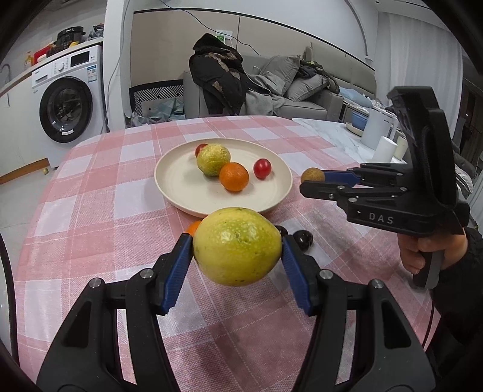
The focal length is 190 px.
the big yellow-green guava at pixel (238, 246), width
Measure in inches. 2.0 inches
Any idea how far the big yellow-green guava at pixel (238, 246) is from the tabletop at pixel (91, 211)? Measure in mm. 227 millimeters
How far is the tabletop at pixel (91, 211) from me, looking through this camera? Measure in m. 0.196 meters
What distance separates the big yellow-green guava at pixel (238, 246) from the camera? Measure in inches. 3.6 inches
